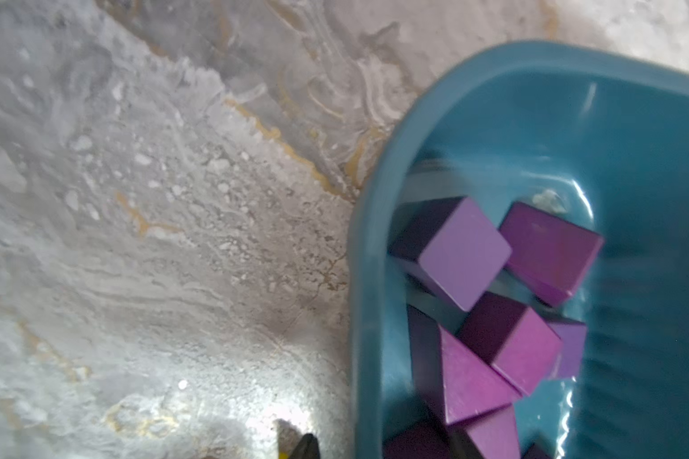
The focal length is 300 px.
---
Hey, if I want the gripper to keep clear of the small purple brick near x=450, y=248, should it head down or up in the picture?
down

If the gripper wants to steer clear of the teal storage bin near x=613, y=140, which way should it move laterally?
left

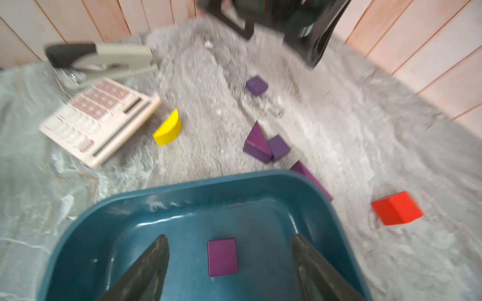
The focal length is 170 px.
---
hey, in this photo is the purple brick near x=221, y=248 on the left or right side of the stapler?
right

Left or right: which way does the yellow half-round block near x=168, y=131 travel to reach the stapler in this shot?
left

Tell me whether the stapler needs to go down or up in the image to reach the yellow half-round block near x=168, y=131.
down

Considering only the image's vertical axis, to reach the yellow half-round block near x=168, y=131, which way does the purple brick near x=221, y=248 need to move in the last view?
up

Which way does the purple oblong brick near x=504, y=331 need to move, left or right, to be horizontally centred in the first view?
left

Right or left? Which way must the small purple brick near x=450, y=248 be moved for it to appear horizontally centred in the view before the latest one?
left

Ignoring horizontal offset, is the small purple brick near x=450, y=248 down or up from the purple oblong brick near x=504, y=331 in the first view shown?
up

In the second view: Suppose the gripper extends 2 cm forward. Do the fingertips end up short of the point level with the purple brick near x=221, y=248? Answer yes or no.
yes

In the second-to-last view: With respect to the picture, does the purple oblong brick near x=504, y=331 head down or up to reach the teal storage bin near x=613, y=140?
up

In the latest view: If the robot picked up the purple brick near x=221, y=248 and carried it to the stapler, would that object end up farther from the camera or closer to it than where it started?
farther

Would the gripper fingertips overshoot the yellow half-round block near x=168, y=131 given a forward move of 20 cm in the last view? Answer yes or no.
yes

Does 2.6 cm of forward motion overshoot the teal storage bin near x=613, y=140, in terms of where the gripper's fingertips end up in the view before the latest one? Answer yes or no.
no

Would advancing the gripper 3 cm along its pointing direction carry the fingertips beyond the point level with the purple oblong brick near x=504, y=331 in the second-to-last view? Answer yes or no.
no

